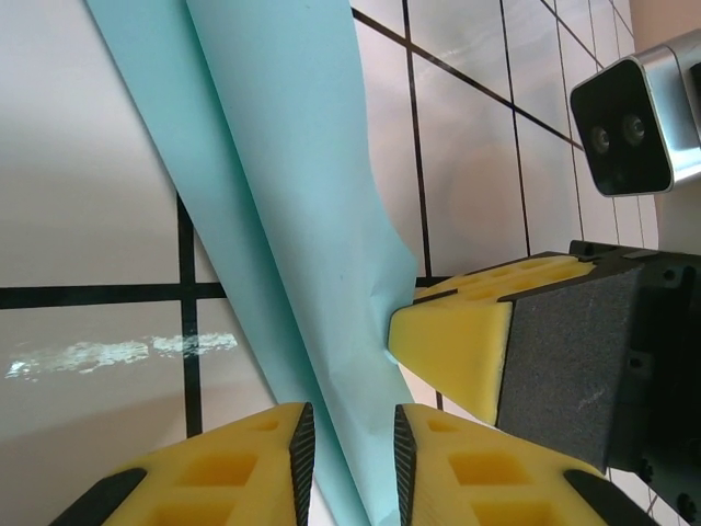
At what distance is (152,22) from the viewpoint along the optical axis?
104 millimetres

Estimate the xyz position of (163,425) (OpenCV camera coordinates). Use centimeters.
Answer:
(-4.1, 3.6, 9.6)

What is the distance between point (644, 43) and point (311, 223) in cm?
66.1

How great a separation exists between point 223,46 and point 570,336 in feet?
0.386

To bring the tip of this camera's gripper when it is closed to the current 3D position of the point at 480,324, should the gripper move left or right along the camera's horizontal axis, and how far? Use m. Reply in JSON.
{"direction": "right", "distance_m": 0.034}

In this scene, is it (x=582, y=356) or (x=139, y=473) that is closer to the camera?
(x=139, y=473)

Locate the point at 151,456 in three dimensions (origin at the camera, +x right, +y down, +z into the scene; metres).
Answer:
(-0.031, 0.030, 0.068)

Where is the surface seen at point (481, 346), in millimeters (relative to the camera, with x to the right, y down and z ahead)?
(36, 22, 117)

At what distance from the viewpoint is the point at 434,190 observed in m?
0.184

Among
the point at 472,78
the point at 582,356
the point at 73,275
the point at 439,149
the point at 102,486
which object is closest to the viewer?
the point at 102,486

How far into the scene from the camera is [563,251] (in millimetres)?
288

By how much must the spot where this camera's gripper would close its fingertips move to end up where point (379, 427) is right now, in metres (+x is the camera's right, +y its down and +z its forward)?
(0.009, 0.019, 0.049)

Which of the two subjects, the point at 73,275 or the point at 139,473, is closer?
the point at 139,473

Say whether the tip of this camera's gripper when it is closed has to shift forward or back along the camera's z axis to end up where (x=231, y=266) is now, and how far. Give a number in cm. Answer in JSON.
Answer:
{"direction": "forward", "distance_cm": 1.9}

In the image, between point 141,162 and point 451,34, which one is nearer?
point 141,162

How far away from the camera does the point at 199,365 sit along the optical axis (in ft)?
0.341

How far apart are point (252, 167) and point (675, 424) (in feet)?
0.442

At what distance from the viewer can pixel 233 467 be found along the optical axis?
72 mm

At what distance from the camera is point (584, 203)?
1.080 ft

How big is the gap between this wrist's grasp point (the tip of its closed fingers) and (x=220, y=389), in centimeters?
3.6

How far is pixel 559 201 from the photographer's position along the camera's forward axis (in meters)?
0.290

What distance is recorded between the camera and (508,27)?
262mm

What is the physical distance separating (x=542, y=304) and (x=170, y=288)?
9.4 cm

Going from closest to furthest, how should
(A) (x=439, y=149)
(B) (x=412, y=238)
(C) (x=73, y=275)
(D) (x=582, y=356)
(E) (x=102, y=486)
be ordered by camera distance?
(E) (x=102, y=486) < (C) (x=73, y=275) < (D) (x=582, y=356) < (B) (x=412, y=238) < (A) (x=439, y=149)

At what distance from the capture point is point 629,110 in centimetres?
13.0

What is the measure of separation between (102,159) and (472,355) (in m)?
0.103
